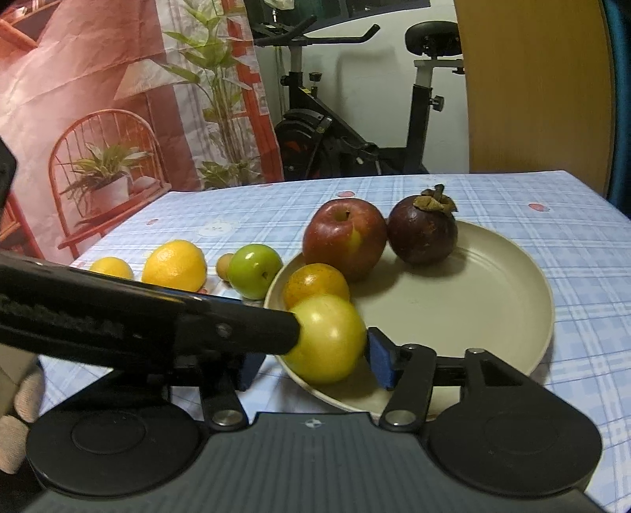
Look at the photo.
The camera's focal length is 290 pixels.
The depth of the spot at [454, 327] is seven inches.
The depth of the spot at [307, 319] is five inches.
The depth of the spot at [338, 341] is five inches.
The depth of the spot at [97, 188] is twenty-nine inches.
